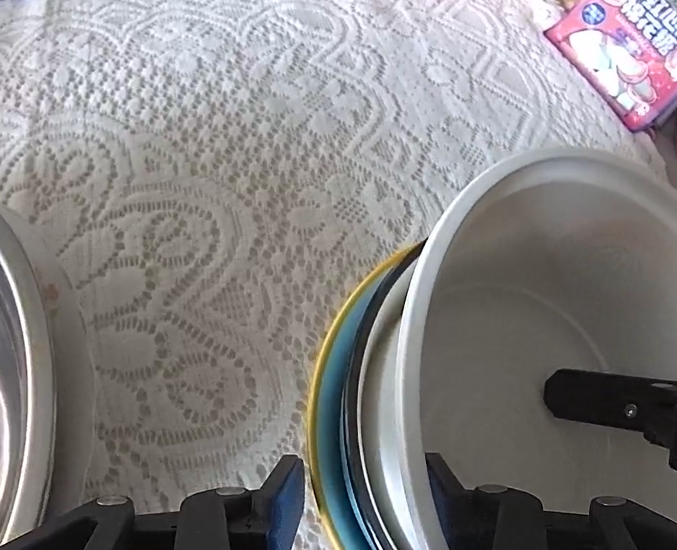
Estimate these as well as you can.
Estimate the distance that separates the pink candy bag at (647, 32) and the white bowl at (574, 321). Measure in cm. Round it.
approximately 31 cm
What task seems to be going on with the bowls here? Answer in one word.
Stacking
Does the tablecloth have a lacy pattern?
Yes, it does.
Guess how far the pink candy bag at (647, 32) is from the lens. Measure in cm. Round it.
approximately 34 cm
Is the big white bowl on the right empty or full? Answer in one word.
Empty
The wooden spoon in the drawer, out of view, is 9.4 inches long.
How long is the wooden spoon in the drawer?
The wooden spoon is 9.4 inches long.
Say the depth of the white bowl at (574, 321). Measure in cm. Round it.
approximately 18 cm
